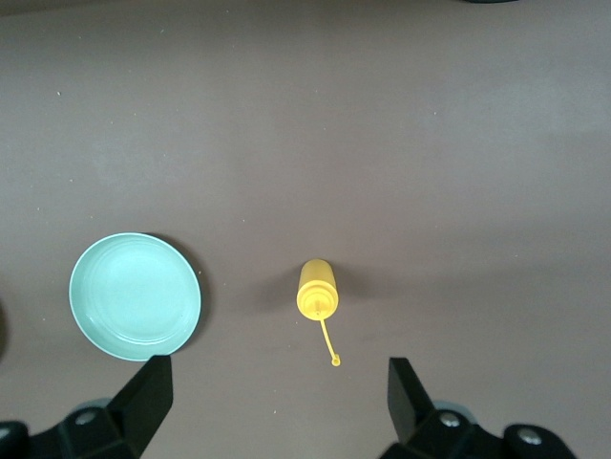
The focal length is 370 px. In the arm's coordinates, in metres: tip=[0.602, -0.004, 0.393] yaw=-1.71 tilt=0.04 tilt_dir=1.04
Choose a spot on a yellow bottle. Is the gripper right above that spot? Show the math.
Yellow bottle: at (317, 295)
Going straight down, the gripper lands at: (306, 243)
Error right in the picture: about 0.014 m
Error up in the picture: about -0.038 m
Picture right, in the arm's axes = (cos(yaw), sin(yaw)) = (cos(-1.71), sin(-1.71)) = (-0.139, -0.990)
Picture up, in the arm's axes = (-sin(yaw), cos(yaw)) = (0.990, -0.139)
Move = error right * picture right + error up * picture up = 0.014 * (-0.139, -0.990) + (-0.038) * (0.990, -0.139) = (-0.040, -0.009) m
New position = tip + move = (0.602, -0.004) + (-0.040, -0.009) = (0.562, -0.013) m
Length of the move = sqrt((-0.040)^2 + (-0.009)^2) = 0.041 m
Lined up (within 0.02 m)? 0.041 >= 0.02, so no
